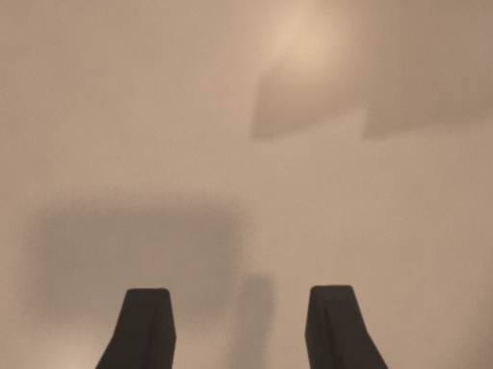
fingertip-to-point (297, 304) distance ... 7.3 cm
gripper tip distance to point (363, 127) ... 9.3 cm
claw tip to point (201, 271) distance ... 6.6 cm
